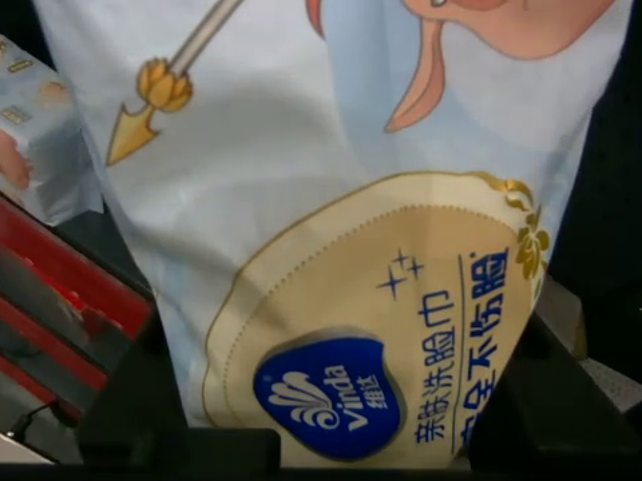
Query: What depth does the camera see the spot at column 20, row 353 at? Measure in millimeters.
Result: 997 mm
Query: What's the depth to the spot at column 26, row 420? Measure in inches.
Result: 37.9 in
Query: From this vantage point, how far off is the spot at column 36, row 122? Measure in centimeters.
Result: 29.7 cm
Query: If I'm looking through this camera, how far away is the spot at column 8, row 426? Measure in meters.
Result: 0.982 m
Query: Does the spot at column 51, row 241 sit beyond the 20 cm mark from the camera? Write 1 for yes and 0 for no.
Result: 1
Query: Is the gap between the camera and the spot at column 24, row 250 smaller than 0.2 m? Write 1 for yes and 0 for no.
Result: 0
